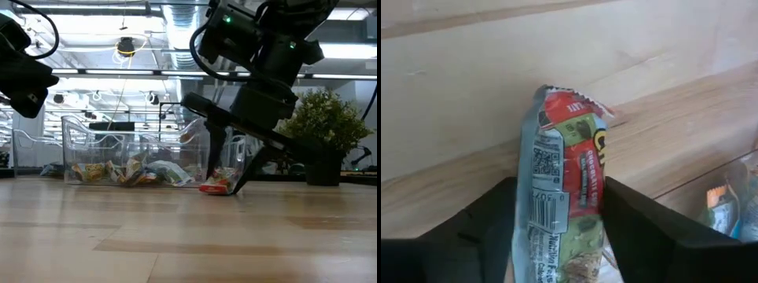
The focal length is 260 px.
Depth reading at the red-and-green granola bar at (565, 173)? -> approximately 84 mm
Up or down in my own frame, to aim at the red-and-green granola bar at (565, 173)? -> up
